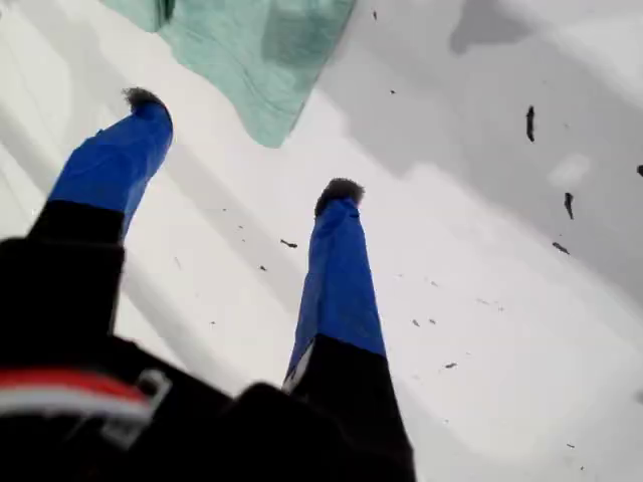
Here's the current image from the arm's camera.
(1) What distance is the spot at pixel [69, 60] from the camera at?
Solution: 34.0 cm
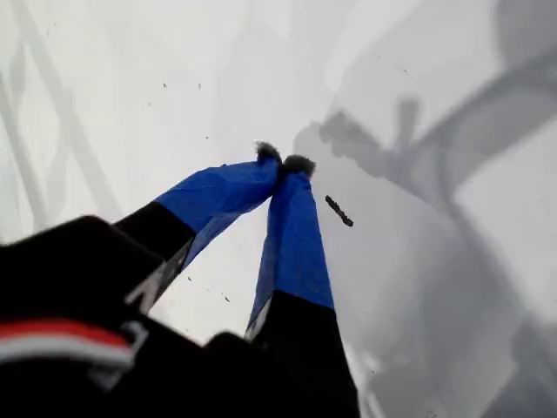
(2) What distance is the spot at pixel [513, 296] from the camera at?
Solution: 14.5 cm
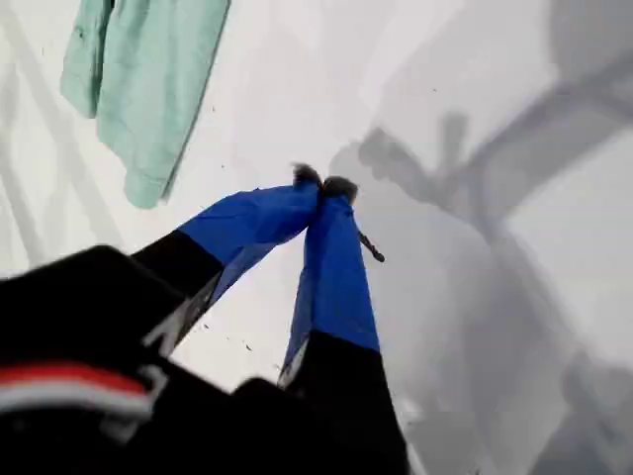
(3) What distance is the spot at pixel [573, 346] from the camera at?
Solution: 14.9 cm
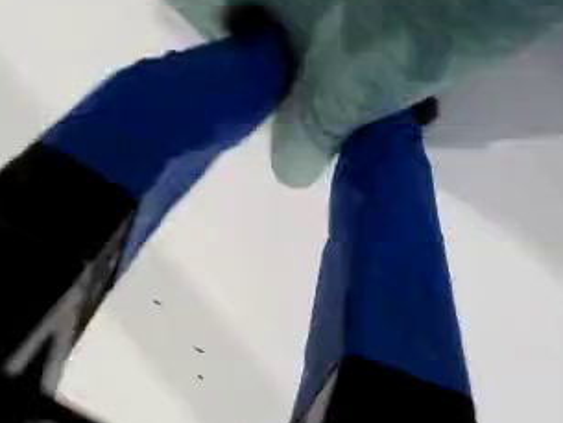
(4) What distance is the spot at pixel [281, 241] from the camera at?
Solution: 20.4 cm
